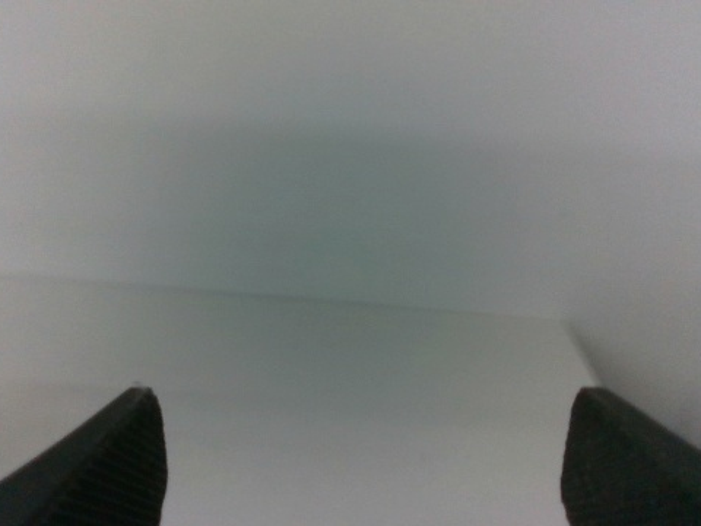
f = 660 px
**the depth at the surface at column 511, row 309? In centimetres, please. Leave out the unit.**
67.7

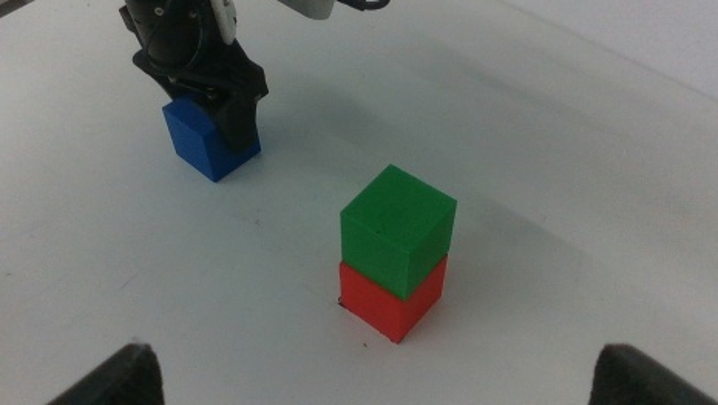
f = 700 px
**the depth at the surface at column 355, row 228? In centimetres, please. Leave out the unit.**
40.6

